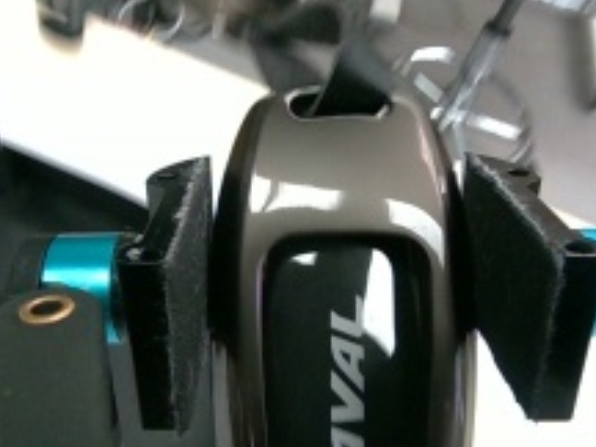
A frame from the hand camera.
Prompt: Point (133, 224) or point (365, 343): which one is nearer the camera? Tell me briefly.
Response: Going with point (365, 343).

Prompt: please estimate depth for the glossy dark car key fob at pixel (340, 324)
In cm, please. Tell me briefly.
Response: I'd estimate 8.9 cm.

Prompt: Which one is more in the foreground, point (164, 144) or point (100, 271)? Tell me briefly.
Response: point (100, 271)

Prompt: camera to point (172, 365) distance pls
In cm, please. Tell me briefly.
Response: About 7.6 cm from the camera.

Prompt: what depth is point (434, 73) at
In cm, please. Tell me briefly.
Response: That's 138.0 cm.

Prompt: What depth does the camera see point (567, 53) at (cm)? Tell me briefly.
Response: It's 164.1 cm away.

